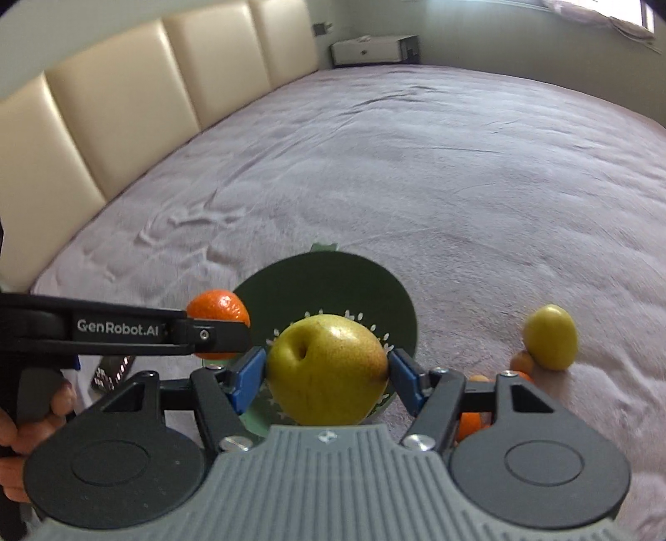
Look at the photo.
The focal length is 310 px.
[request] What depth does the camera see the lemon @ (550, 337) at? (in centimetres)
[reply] 23.7
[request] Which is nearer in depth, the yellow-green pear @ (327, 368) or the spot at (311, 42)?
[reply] yellow-green pear @ (327, 368)
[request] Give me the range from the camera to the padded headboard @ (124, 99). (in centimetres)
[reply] 72.3
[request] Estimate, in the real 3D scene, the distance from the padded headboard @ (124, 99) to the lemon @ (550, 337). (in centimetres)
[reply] 118.1
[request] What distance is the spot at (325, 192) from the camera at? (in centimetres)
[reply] 54.7
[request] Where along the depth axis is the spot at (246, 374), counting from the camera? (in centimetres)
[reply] 10.4
